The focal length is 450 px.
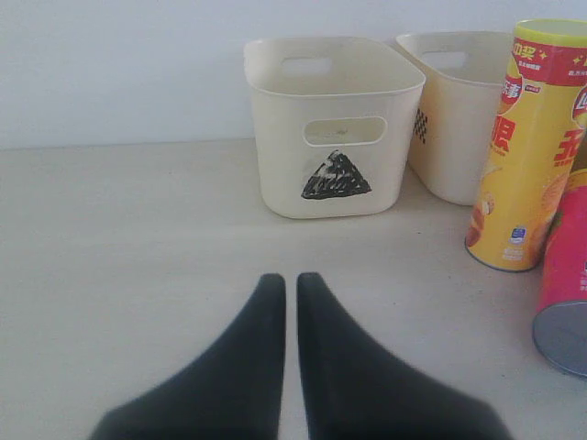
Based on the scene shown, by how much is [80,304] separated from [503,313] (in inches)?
13.69

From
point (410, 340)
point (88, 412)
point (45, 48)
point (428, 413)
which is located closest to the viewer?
point (428, 413)

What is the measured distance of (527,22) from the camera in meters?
0.35

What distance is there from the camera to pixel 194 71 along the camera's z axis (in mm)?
632

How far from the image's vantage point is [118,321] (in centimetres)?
36.2

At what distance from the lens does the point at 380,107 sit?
1.356ft

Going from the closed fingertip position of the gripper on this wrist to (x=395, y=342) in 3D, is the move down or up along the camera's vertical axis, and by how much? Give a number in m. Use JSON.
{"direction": "down", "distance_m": 0.076}

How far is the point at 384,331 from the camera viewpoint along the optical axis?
35.2 cm

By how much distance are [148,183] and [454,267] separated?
0.36 metres

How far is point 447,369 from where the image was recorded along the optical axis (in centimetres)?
32.2

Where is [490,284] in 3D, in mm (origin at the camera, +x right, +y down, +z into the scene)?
(175, 75, 400)

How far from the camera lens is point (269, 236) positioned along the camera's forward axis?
46.0 cm

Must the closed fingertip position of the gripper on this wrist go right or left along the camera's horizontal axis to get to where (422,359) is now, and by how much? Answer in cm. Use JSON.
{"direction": "right", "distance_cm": 9.4}

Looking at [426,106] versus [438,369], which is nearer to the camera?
[438,369]

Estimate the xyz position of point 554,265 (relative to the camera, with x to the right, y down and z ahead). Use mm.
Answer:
(189, 47, 327)

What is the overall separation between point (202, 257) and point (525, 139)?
29.5 cm

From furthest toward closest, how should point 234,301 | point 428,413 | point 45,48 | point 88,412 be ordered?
point 45,48, point 234,301, point 88,412, point 428,413

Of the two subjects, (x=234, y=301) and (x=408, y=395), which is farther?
(x=234, y=301)

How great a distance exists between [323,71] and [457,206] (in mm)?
270

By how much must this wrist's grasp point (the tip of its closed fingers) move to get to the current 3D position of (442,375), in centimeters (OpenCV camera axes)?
(10.4, 9.1, 19.9)

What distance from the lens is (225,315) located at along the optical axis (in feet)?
1.20

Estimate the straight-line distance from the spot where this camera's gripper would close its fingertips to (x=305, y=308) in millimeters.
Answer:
26

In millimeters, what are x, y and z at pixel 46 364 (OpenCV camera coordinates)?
(-175, 118, 327)

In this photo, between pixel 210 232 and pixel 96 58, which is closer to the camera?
pixel 210 232

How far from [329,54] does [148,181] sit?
299 millimetres

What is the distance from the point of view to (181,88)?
64.2 cm

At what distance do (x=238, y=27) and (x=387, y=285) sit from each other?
40.3 cm
